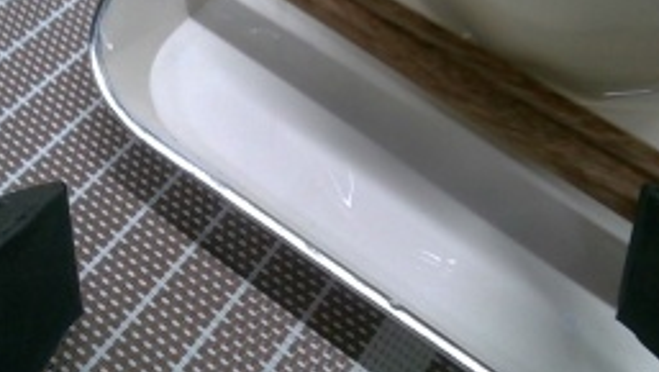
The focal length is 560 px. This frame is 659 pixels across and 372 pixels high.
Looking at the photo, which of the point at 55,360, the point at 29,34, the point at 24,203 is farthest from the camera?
the point at 29,34

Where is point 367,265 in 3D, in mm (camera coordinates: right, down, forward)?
(7, 15, 109)

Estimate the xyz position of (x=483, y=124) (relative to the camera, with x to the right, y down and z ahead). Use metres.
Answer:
(0.028, -0.011, 0.105)

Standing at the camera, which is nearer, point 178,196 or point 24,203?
point 24,203

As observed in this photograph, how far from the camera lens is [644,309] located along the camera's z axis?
8.5 cm

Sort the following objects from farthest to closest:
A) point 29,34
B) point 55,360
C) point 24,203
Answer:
point 29,34, point 55,360, point 24,203

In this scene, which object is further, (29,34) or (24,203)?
(29,34)

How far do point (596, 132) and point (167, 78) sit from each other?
8.6 cm

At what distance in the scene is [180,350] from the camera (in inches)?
3.90

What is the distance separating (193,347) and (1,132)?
0.06m

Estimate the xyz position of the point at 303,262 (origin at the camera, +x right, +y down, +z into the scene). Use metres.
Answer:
(-0.005, 0.015, 0.109)

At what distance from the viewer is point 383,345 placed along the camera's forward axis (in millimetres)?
104

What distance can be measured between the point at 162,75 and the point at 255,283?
0.05 meters

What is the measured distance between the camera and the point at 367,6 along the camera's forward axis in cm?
10.8

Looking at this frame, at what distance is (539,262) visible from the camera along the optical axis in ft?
0.37

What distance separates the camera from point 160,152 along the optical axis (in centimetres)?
9.6

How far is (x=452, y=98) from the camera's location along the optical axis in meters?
0.10

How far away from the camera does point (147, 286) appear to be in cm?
10.3

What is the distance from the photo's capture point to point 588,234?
0.12 meters

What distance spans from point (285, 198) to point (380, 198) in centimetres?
1.9

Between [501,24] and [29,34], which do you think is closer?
[501,24]

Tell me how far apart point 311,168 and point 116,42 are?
0.05 meters

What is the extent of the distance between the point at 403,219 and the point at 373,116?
0.080ft
